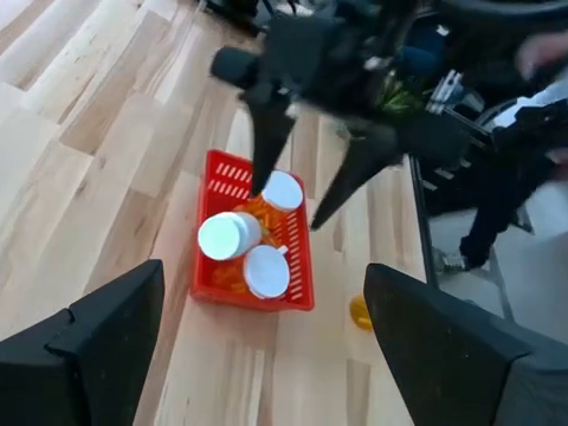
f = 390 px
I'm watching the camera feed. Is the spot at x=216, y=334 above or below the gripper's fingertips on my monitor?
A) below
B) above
A)

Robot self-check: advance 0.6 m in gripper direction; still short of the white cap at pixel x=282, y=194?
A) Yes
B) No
B)

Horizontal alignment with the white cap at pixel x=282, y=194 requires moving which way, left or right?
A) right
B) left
A)

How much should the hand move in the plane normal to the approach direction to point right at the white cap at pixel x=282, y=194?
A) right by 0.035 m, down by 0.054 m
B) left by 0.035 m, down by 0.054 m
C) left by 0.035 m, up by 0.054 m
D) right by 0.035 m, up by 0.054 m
A)

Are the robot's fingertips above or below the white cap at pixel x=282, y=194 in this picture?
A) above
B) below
B)

